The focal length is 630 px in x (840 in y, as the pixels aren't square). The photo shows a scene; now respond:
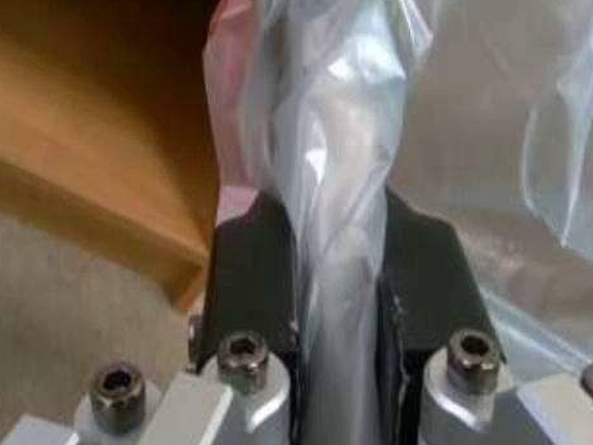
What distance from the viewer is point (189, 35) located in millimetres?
588

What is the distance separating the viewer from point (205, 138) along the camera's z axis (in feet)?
1.79

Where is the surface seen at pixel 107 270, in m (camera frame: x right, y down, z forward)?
(-0.158, 0.030, 0.514)

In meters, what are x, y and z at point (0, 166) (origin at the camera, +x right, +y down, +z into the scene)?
(-0.208, -0.029, 0.427)

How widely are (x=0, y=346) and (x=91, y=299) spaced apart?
7.7 cm

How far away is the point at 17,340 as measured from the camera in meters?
0.45

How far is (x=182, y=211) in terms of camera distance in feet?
1.63

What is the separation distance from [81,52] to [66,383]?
0.20 meters

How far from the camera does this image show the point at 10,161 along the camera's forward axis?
42.7 centimetres

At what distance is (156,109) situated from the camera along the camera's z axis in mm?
525

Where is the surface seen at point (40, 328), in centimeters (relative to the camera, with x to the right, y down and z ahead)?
(-19.3, 6.0, 46.2)

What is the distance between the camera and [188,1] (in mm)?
608

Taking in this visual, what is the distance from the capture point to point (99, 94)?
0.50m

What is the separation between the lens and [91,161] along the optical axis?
467 mm
